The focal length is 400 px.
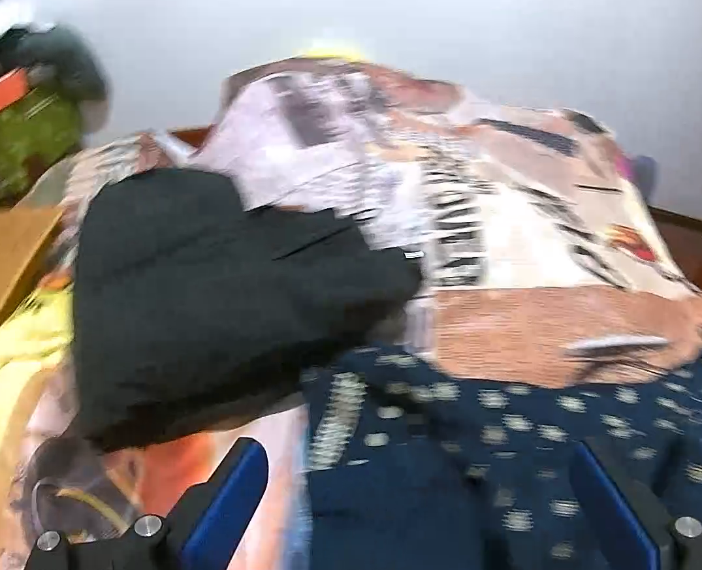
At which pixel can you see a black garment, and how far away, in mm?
[209, 297], 271 mm

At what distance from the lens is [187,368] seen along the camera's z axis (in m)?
0.24

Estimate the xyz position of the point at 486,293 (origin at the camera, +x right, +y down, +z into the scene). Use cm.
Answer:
(11.1, 0.6, 31.9)

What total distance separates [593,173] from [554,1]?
3.029 feet

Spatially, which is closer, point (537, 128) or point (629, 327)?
point (629, 327)

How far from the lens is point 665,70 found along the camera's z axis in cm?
109.8

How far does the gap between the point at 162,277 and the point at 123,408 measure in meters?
0.10

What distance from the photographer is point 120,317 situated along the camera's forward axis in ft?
0.85

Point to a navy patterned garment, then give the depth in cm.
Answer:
[548, 468], 17.9 cm

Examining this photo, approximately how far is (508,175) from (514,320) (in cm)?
35.3

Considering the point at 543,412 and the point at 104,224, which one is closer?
the point at 543,412

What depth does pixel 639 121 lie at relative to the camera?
1287 mm

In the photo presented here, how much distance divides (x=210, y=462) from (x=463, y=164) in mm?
499

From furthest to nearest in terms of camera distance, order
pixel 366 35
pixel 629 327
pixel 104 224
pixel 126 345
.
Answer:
pixel 366 35, pixel 104 224, pixel 629 327, pixel 126 345

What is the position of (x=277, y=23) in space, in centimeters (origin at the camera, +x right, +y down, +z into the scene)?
(-28.0, -87.8, 112.8)

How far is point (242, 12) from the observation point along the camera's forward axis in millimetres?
1088

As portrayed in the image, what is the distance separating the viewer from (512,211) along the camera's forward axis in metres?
0.36

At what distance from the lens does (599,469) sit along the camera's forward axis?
76 mm

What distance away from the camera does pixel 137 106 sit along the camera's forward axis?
1.28 metres
